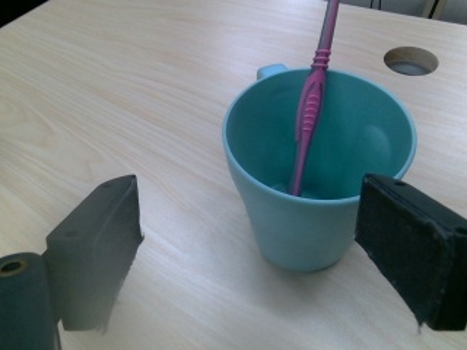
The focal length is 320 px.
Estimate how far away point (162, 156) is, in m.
0.287
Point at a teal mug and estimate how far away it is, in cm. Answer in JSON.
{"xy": [362, 143], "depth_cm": 18.3}
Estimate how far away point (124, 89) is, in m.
0.355
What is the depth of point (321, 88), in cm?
17.0
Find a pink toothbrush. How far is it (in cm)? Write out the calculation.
Location: (311, 98)
Edges: (301, 94), (323, 99)
Size in the image = √((323 - 301)² + (99 - 94)²) = 23 px
Physical size ≈ 1.3 cm
Distance from the camera = focal length × physical size / size in the image = 320 × 1.3 / 23 = 18.1 cm
